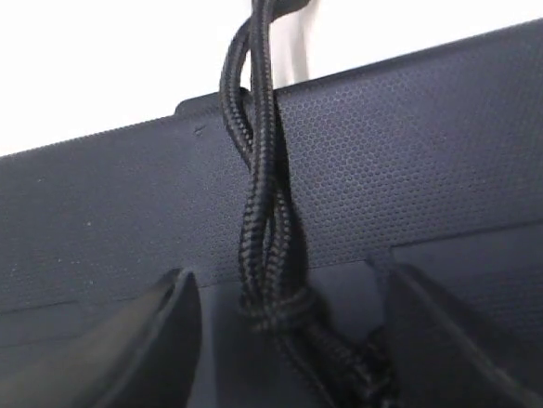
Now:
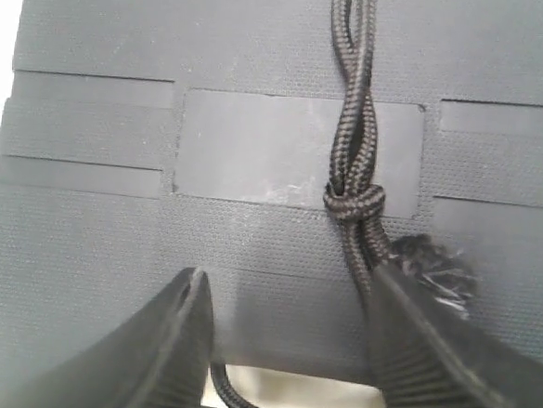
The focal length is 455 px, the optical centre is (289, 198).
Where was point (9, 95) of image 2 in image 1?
out of view
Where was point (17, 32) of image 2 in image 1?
out of view
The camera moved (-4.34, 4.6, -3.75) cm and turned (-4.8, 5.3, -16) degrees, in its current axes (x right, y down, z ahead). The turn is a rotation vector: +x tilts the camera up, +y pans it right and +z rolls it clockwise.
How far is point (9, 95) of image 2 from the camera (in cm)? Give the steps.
Match in image 1: out of view, so can't triangulate
Estimated depth ≈ 19.5 cm
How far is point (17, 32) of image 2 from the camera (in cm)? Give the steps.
Match in image 1: out of view, so can't triangulate
Estimated depth ≈ 19.8 cm
